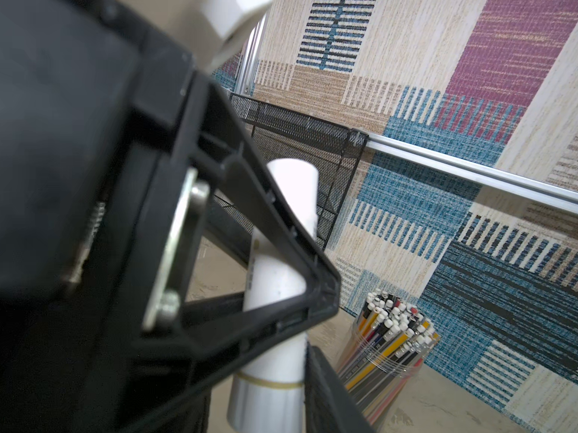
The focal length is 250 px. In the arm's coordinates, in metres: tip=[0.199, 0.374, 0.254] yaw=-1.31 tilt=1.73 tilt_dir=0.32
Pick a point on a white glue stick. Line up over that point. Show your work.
White glue stick: pixel (269, 392)
Spot straight below the gripper: (256, 364)
Gap right in the image ≈ 0.003 m
Gap up in the image ≈ -0.015 m
Image right, in the arm's axes = (cos(yaw), sin(yaw)) = (cos(-1.31), sin(-1.31)) = (0.258, -0.966)
Image up, in the arm's axes = (-sin(yaw), cos(yaw)) = (0.966, 0.258)
Move = gap right × image right + gap up × image up = 0.003 × (0.258, -0.966) + (-0.015) × (0.966, 0.258) = (-0.014, -0.007) m
New position = tip + move = (0.199, 0.374) + (-0.014, -0.007) = (0.185, 0.367) m
Length of the move = √((-0.014)² + (-0.007)²) = 0.016 m
Lined up before moving (within 0.02 m)? 0.016 < 0.02, so yes
